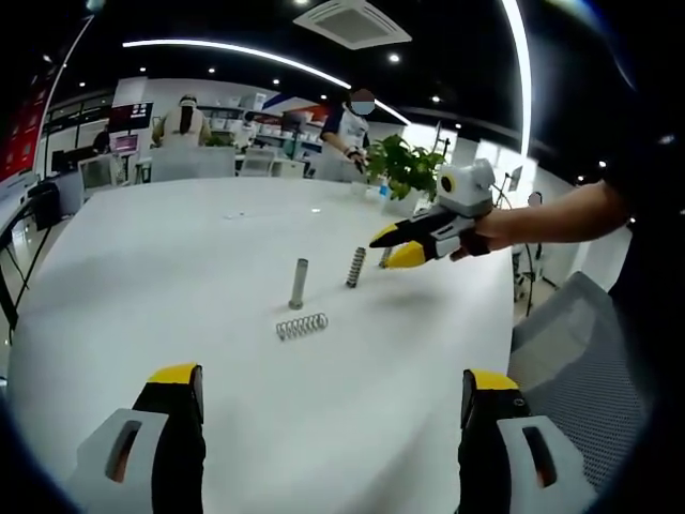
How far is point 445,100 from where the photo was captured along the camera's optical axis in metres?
3.26

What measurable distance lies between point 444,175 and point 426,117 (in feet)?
17.96

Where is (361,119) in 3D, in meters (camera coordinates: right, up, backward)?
(0.157, 1.028, -1.354)

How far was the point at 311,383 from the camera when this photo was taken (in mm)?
165

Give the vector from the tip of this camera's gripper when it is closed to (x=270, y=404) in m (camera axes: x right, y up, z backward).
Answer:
(-0.054, -0.044, -0.023)

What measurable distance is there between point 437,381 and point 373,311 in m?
0.12

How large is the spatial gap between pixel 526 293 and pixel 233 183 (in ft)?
13.11

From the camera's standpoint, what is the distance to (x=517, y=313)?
209.9cm

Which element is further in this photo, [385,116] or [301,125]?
[385,116]

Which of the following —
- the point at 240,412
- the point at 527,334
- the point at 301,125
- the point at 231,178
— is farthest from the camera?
the point at 301,125

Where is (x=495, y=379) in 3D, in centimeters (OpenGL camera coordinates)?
(7.5, -5.5, -7.9)

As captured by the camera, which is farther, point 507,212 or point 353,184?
point 353,184

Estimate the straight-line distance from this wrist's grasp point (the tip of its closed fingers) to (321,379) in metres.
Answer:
0.07

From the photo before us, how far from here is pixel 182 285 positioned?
0.23 metres

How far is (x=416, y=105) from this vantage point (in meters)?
3.91

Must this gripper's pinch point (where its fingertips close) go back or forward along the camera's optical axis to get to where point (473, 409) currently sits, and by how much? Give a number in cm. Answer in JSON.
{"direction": "back", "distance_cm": 5.0}

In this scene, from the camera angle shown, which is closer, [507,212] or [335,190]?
[507,212]

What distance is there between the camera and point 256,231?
41.6cm

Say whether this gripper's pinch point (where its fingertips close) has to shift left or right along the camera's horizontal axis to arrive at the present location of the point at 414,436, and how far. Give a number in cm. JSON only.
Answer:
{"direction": "right", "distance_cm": 5.5}

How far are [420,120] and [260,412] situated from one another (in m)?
5.94

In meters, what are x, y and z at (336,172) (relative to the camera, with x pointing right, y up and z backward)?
(-0.017, 0.645, -1.490)

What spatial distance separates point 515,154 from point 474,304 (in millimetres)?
5198

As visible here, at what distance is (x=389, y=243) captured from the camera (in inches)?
11.93

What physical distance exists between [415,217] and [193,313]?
1.023 feet

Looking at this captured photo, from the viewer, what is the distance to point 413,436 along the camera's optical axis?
0.13m

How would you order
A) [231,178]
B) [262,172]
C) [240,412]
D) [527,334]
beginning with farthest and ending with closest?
[262,172] > [231,178] > [527,334] > [240,412]

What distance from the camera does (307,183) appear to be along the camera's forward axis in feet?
3.76
